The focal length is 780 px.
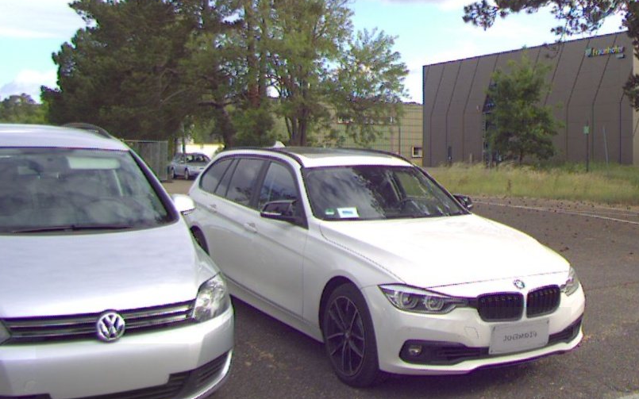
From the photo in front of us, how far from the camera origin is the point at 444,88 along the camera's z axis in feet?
244

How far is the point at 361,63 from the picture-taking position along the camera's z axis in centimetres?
4212

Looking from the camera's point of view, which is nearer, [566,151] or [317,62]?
[317,62]

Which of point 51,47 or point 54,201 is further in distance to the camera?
point 51,47

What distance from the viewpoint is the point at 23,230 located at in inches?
173

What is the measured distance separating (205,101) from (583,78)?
28.4 metres

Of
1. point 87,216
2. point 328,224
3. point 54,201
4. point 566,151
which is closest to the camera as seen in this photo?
point 87,216

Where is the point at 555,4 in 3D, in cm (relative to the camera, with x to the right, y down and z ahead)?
(482, -382, 1536)

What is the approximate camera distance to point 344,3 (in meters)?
43.3

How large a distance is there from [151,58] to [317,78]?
9419 mm

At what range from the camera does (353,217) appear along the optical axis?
5580 millimetres

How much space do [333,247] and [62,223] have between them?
1.70 metres

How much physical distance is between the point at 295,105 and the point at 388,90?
215 inches

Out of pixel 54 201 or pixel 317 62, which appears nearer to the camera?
pixel 54 201

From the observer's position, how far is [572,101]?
58760 millimetres

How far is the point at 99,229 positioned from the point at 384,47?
130 ft

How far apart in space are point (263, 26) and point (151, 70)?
22.4ft

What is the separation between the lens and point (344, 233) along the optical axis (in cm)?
533

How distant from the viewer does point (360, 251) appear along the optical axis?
5080mm

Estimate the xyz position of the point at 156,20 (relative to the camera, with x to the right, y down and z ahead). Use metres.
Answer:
(-9.91, -10.68, 48.67)

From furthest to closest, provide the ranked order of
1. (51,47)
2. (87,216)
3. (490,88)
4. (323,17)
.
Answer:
(51,47), (490,88), (323,17), (87,216)

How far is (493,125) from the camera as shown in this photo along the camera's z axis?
45.7 m

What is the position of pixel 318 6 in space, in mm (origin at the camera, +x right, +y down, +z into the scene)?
(2, -10389, 43339)
